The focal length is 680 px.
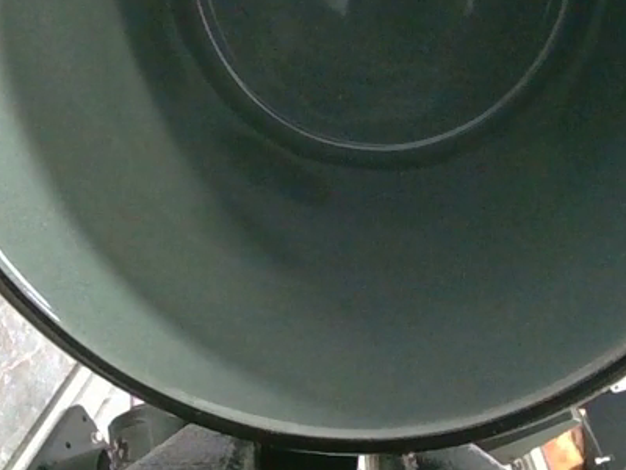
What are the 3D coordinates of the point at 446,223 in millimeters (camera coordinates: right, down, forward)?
(24, -2, 121)

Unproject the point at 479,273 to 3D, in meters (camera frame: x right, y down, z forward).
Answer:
(0.027, 0.006, 0.108)

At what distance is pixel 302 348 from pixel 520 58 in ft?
0.224

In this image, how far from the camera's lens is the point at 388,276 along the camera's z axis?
0.376 ft

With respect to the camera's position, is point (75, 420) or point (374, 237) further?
point (75, 420)

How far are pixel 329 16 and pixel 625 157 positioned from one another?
63 millimetres

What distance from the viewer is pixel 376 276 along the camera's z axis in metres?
0.115

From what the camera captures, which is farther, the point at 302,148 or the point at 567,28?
the point at 302,148

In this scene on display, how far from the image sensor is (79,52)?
11.6 cm

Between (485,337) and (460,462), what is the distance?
0.73 inches

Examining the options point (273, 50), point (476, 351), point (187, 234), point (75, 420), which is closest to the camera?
point (476, 351)

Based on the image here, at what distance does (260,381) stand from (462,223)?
1.85 inches

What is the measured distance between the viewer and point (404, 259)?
11.7cm

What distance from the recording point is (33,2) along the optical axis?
10.7 cm

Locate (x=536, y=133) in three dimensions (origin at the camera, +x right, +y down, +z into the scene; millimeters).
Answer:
(39, -18, 120)

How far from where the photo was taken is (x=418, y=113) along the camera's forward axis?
13.6cm

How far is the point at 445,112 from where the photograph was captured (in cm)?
13.4

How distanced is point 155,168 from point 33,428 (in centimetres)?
51.8

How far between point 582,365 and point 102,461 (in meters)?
0.506

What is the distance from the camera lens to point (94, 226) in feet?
0.350

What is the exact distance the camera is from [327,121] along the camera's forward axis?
13.9 centimetres

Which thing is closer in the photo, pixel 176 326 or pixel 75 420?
pixel 176 326

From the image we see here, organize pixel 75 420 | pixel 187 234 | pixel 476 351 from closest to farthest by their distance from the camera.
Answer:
pixel 476 351 → pixel 187 234 → pixel 75 420
